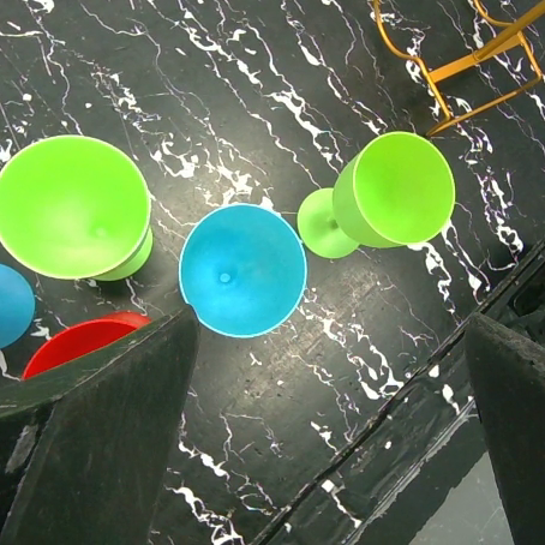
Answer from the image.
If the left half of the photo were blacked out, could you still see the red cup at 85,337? no
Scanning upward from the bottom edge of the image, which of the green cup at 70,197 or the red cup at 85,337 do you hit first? the red cup
